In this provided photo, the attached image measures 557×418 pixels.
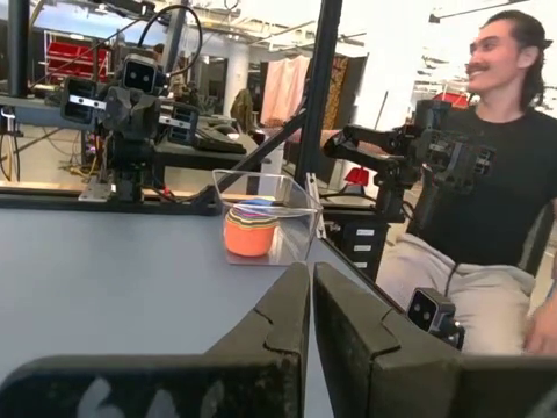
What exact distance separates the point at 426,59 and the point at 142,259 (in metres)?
4.269

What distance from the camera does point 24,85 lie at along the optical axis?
1045 mm

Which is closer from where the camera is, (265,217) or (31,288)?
(31,288)

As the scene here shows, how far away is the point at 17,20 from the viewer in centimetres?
98.8

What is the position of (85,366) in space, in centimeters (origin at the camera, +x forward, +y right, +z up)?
(3.5, -1.8, -1.5)

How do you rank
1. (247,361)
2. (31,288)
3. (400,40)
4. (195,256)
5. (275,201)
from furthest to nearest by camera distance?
1. (400,40)
2. (275,201)
3. (195,256)
4. (31,288)
5. (247,361)

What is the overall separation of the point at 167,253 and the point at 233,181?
250mm

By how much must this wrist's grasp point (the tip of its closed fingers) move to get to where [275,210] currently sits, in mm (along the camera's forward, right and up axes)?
(444, -14, 17)

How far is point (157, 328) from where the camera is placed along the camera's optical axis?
0.398 meters

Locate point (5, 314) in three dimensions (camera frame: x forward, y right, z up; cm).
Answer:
(38.5, -28.5, -10.9)

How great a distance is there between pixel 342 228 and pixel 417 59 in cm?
378.5

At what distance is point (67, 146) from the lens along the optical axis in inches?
162.10

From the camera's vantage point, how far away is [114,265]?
51.9 cm

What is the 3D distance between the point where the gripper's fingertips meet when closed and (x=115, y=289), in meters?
0.414

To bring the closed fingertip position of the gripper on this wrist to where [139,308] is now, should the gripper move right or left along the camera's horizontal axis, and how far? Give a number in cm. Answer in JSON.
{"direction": "left", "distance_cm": 16.9}

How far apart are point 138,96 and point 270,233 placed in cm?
27.8

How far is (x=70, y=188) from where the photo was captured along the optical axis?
0.759 m

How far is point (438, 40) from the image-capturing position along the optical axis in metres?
4.005

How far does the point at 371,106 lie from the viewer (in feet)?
13.424

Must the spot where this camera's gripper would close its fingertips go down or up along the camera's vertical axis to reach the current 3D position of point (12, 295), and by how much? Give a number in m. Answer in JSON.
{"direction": "down", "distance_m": 0.077}

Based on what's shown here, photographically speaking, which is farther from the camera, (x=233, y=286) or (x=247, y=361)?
(x=233, y=286)

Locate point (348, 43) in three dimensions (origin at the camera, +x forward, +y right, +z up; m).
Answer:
(4.034, 0.751, 1.771)

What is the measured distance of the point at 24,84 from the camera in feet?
3.426

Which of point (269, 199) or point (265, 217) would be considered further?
point (269, 199)

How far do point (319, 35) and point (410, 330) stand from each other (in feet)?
2.567

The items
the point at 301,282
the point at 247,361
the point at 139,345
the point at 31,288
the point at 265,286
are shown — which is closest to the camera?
the point at 247,361

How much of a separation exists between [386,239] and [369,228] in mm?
123
